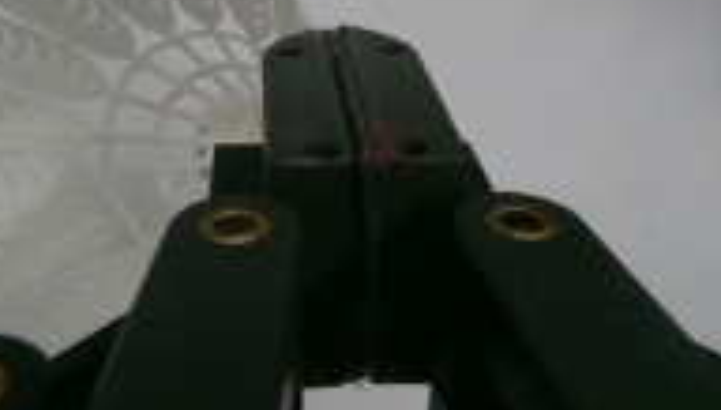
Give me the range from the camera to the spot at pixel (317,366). 0.092 metres.
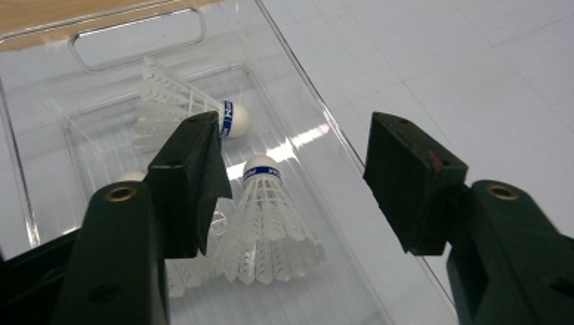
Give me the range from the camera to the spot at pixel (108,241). 0.060 metres.
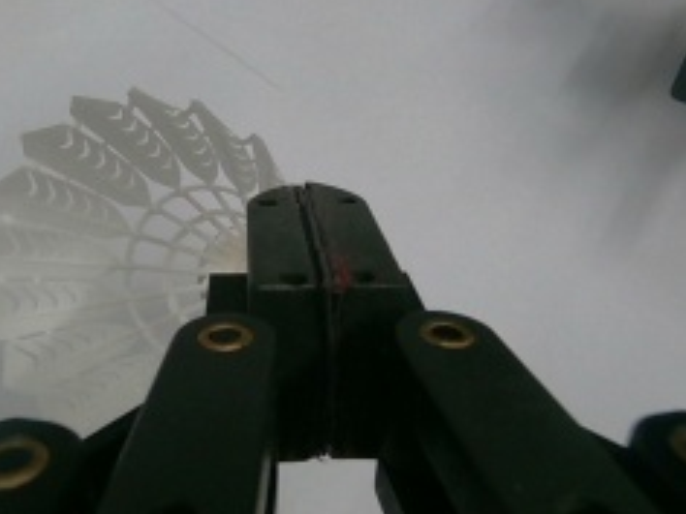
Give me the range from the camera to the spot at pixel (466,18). 0.284 metres.
